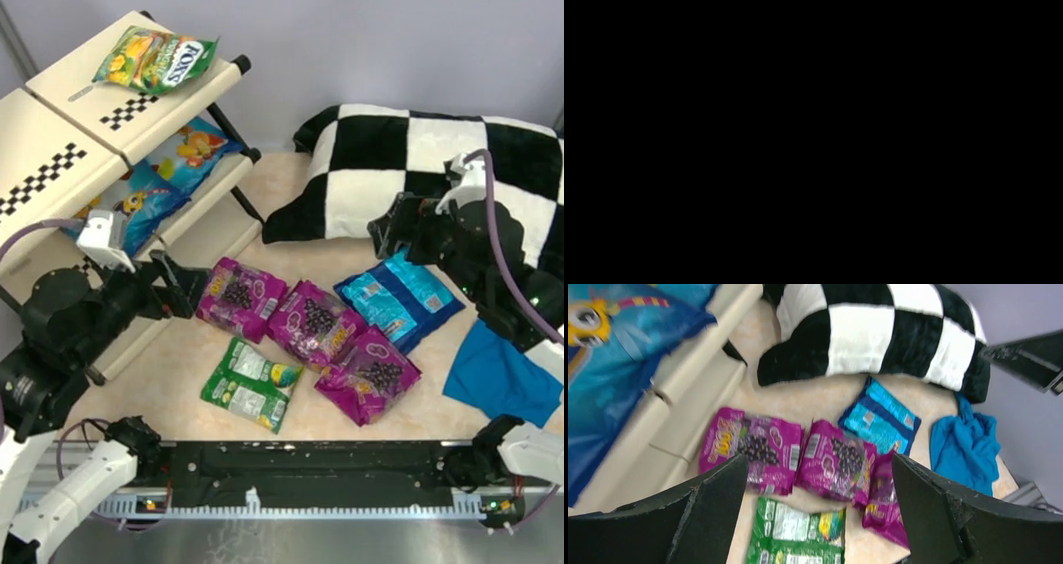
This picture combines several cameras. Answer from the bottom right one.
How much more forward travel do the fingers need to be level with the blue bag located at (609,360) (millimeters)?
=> Roughly 86 millimeters ahead of the tips.
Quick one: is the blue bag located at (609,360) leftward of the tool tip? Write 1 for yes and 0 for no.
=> 1
